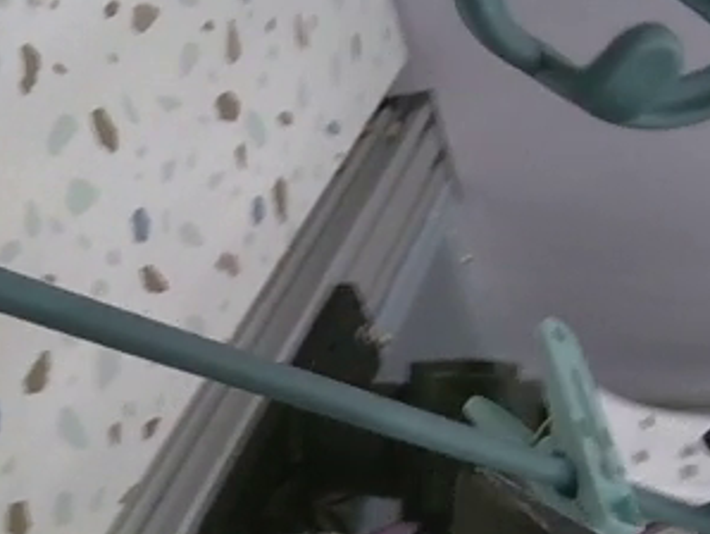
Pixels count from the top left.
camera proximity the point at x=470, y=320 vs the point at x=151, y=296: point at x=151, y=296
the point at x=694, y=301 distance to camera (cm): 74.9
depth difference (the point at x=680, y=411 farther than the point at x=55, y=129) (cm): 45.3
distance from camera to the point at x=306, y=15 (cm): 55.8
the point at x=196, y=44 depth (cm): 45.7
spatial distance the point at x=151, y=296 to the point at x=470, y=320 (cm): 41.1
